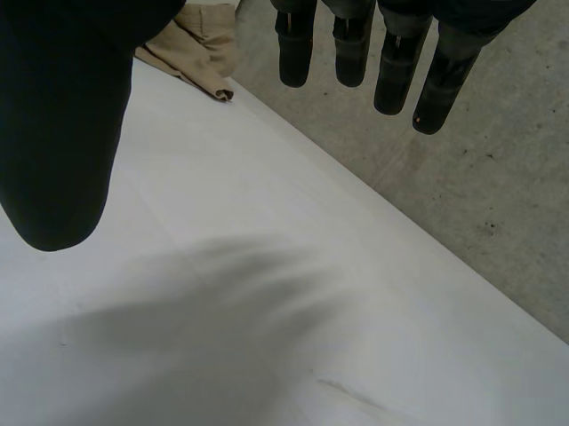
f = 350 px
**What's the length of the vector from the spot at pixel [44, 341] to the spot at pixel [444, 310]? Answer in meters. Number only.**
0.344

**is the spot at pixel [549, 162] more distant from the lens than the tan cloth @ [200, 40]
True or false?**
false

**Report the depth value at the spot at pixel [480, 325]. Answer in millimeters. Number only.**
374

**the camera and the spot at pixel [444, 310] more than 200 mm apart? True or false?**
true

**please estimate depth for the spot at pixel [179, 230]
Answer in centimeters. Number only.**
22.2

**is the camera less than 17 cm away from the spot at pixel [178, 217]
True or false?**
false

